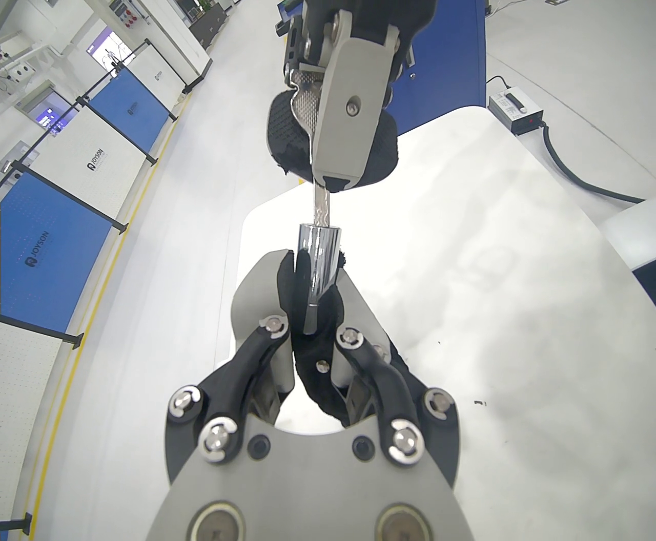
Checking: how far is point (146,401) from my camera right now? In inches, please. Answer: Depth: 56.2 in.
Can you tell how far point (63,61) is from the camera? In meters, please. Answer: I'd estimate 3.423 m.
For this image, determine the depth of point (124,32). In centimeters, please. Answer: Estimated at 393.9 cm.
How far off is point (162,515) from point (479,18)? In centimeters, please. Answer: Just about 130.2 cm.
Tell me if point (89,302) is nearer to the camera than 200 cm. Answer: Nope
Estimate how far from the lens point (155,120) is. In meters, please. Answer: The camera is 3.940 m from point (155,120).
